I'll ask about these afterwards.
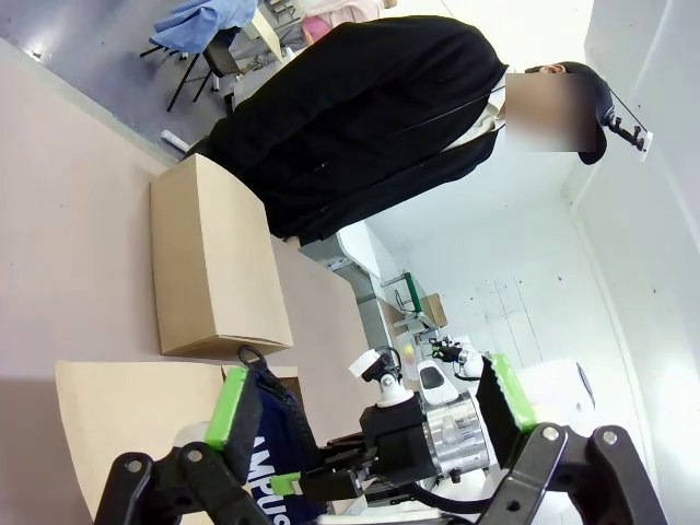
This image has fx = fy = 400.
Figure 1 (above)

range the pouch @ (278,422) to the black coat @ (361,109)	546 mm.
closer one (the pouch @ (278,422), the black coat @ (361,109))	The pouch.
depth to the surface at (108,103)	1483 mm.
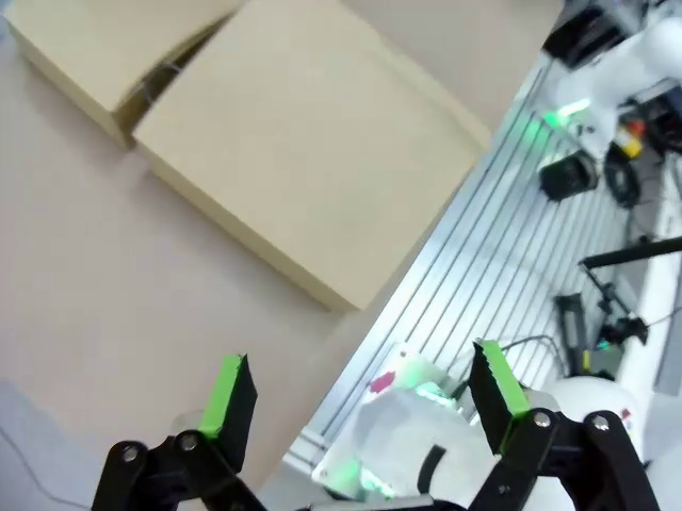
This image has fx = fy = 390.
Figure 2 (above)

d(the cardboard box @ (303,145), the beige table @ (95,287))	252 mm.
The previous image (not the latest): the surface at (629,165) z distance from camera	2449 mm.
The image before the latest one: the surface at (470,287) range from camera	3651 mm.
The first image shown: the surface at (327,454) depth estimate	408 mm.
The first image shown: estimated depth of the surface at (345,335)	1089 mm.
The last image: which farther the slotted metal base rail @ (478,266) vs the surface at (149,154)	The slotted metal base rail @ (478,266).
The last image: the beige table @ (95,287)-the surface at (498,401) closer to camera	The surface at (498,401).
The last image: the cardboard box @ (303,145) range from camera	308 mm.
